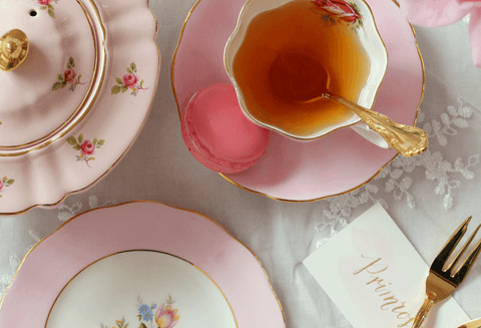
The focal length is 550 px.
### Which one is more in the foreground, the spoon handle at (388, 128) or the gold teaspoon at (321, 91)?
The spoon handle is closer to the camera.

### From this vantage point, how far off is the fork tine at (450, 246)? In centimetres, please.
I'd estimate 32.5cm.

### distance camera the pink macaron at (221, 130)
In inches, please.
Depth: 11.9in.

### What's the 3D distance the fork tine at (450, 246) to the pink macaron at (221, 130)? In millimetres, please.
Estimated: 150mm.

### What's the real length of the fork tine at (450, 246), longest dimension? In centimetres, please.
Probably 3.7cm.

